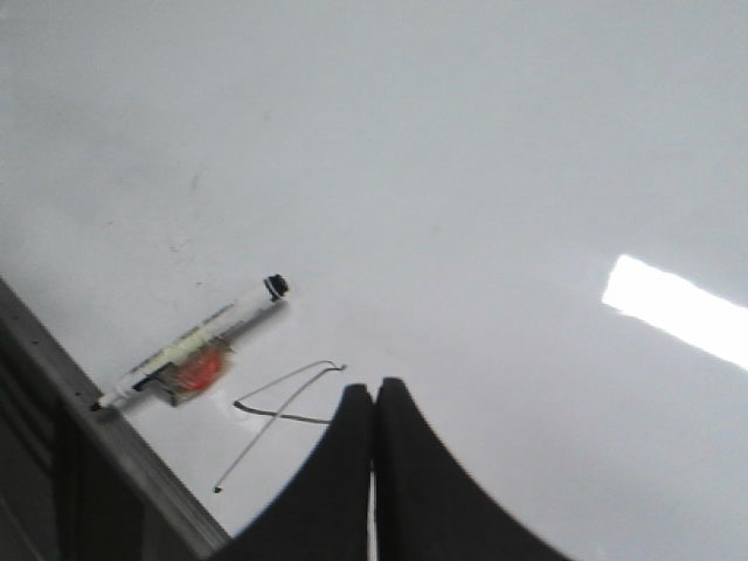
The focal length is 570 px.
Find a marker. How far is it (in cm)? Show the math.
Position in the image: (227, 321)
Edges: (95, 411), (285, 282)
Size in pixels = √((285 − 95)² + (411 − 282)²) = 230 px
Physical size ≈ 14.2 cm
Depth = focal length × physical size / size in pixels = 570 × 14.2 / 230 = 35.2 cm
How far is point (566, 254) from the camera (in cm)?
32.0
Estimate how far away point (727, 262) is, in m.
0.29
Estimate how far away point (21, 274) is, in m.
0.45
